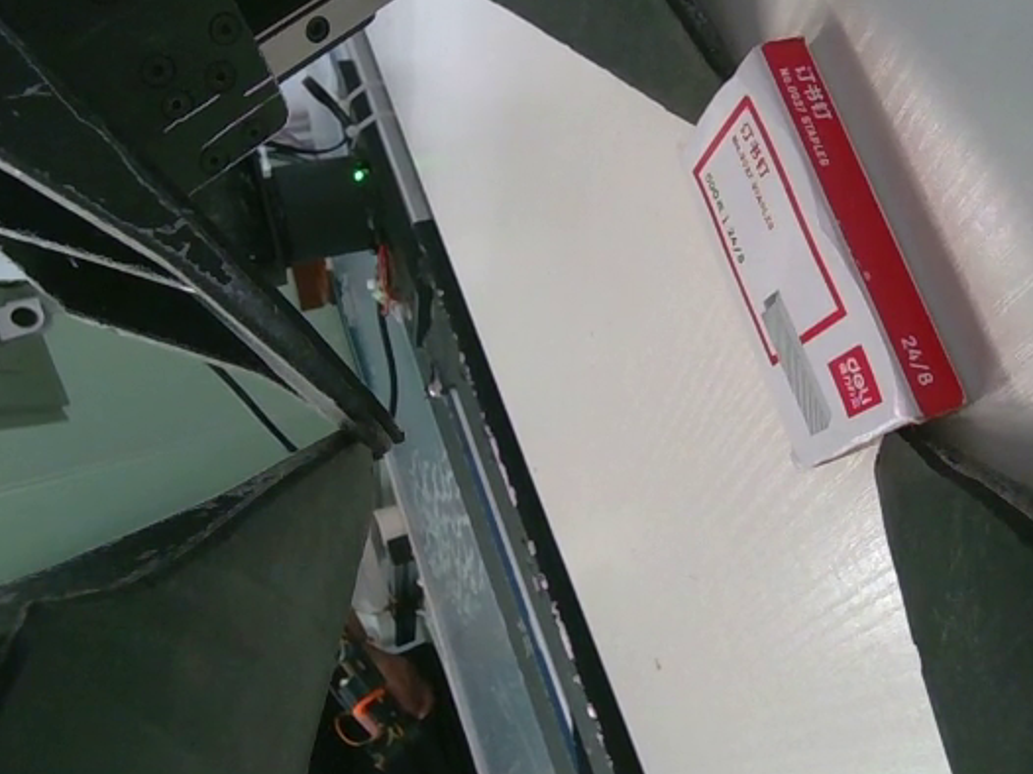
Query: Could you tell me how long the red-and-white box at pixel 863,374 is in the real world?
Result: I make the red-and-white box at pixel 863,374 about 0.07 m.
